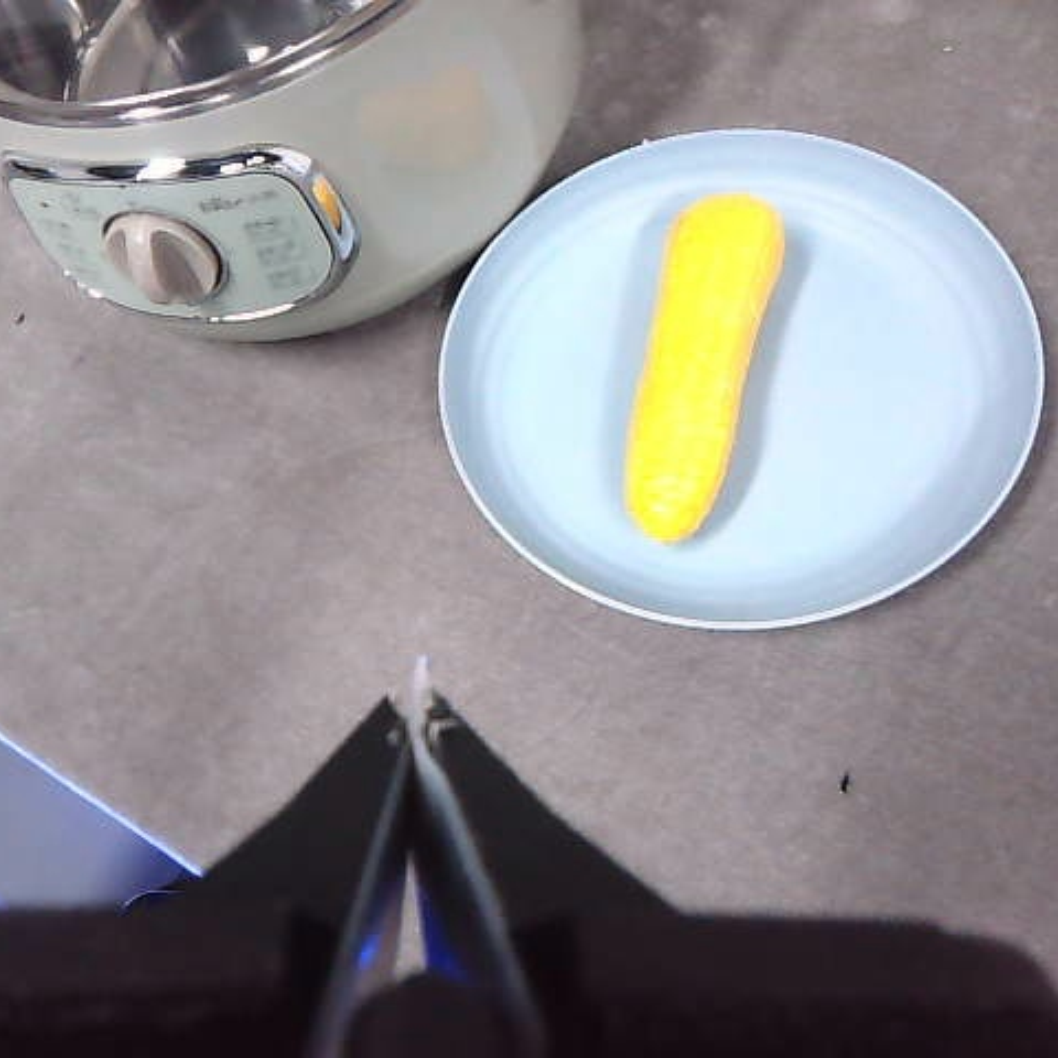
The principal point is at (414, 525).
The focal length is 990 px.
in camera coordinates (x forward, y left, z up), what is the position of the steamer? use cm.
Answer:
(34.5, -0.2, 12.1)
